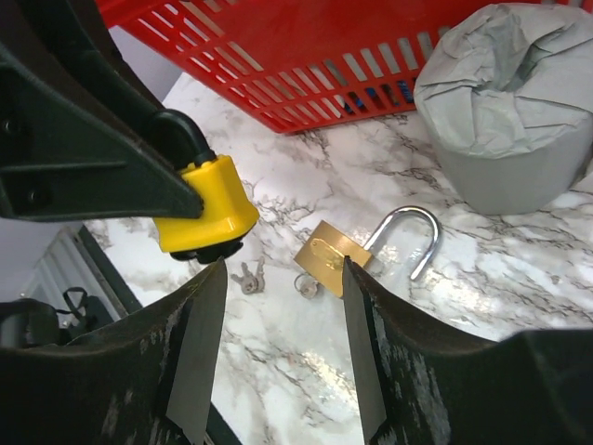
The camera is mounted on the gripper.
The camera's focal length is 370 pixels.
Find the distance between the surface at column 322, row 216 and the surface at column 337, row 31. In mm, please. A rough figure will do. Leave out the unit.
178
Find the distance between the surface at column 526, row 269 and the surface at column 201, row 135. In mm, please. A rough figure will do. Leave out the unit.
257
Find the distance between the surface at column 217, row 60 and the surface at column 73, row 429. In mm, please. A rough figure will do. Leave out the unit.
316
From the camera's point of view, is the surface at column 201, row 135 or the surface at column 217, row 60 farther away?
surface at column 217, row 60
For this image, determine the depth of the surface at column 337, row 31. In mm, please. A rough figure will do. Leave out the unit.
271
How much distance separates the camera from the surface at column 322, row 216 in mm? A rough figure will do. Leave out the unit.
385
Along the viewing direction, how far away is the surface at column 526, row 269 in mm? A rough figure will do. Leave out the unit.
275
